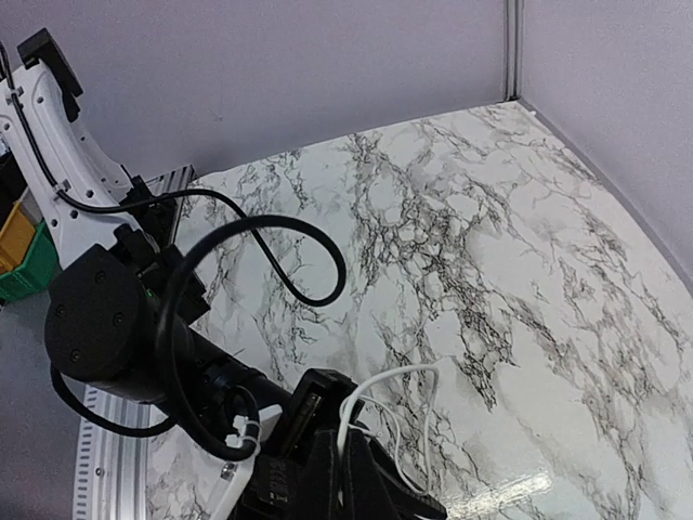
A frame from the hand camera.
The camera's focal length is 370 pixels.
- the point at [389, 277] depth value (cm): 45.7
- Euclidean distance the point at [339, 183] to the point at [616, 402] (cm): 49.7
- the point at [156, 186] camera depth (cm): 73.8
